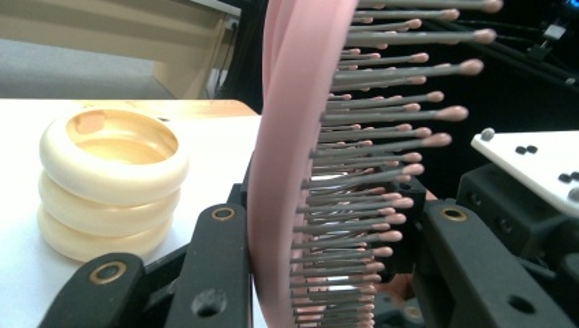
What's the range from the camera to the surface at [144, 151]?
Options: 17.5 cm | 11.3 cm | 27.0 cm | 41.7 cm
27.0 cm
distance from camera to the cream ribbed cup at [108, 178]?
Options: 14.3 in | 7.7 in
7.7 in
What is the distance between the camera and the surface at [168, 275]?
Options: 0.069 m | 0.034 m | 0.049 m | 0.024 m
0.069 m
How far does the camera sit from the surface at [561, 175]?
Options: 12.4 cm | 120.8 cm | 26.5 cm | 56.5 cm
12.4 cm
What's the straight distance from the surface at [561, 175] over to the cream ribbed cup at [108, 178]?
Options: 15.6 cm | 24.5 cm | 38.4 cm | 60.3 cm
24.5 cm
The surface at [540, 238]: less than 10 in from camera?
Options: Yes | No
Yes
